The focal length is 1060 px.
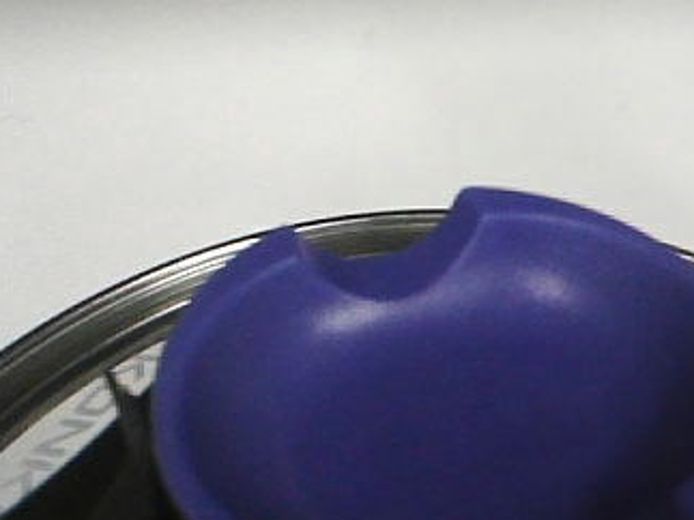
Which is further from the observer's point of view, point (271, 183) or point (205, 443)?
point (271, 183)

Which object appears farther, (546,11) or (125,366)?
(546,11)

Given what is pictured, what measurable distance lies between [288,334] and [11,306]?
34.8 centimetres

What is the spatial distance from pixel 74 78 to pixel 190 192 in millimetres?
61

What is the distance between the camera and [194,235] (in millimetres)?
429

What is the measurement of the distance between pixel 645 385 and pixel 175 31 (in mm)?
306

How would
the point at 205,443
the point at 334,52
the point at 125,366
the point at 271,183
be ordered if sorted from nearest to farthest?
1. the point at 205,443
2. the point at 125,366
3. the point at 334,52
4. the point at 271,183

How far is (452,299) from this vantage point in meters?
0.11

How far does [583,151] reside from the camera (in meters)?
0.43

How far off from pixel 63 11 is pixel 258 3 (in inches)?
2.61

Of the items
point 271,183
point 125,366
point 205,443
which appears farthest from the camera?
point 271,183

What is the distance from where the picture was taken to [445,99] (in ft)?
1.34

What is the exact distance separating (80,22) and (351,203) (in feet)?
0.41

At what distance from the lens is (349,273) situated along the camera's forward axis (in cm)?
11.8

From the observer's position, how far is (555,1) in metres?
0.39

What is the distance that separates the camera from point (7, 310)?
437mm

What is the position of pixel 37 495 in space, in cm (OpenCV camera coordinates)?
(-2.4, 1.8, 9.0)

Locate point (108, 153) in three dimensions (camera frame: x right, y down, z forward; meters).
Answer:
(-0.088, -0.040, 0.405)

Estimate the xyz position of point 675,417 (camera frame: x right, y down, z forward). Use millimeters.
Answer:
(32, 15, 103)

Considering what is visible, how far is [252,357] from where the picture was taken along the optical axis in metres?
0.11

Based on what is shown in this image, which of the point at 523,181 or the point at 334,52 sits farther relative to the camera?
the point at 523,181

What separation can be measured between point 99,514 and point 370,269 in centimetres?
3.9

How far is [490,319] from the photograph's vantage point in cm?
11.2
